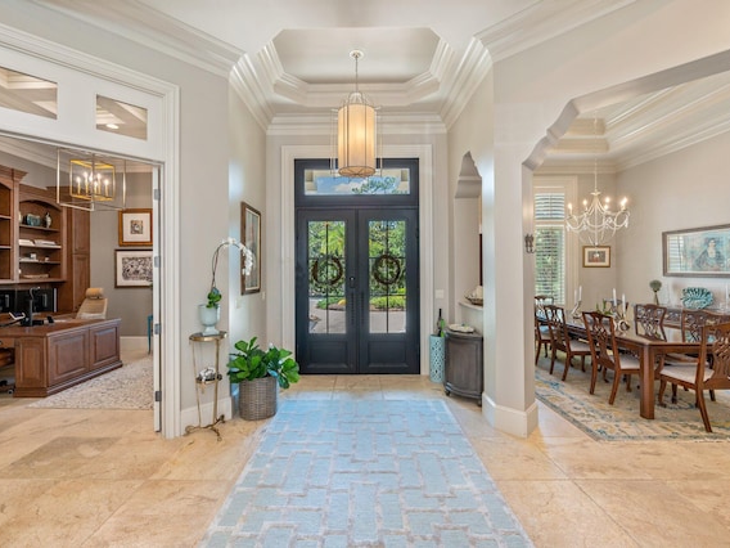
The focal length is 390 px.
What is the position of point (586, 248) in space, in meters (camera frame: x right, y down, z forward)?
(3.98, -0.45, 7.13)

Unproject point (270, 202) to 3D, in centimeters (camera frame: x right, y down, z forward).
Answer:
(-125, -94, 514)

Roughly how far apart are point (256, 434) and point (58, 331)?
9.83 feet

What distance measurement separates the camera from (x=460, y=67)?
12.7 feet

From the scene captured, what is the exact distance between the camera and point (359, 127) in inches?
147

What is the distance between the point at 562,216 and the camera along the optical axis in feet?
23.6

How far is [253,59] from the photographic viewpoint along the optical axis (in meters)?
3.80

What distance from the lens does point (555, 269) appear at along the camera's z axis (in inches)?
284

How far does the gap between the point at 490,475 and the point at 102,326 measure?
5218mm

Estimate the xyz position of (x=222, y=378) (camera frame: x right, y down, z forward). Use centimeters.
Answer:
(-133, 98, 366)

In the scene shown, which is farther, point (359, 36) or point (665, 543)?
point (359, 36)

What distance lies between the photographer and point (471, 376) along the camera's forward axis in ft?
13.5

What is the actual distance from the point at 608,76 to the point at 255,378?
12.5 ft

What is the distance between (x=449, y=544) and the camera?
2.06 meters

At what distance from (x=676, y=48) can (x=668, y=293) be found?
4773 mm

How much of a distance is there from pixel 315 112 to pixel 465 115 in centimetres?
190

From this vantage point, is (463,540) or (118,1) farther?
(118,1)

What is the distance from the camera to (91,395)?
4431 mm

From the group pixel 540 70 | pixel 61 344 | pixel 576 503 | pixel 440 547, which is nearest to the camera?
pixel 440 547

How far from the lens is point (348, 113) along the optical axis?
147 inches

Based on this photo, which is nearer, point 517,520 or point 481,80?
point 517,520

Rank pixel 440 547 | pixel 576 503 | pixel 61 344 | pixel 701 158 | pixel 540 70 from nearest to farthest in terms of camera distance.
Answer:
pixel 440 547 < pixel 576 503 < pixel 540 70 < pixel 61 344 < pixel 701 158

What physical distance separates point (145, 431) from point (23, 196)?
485 cm
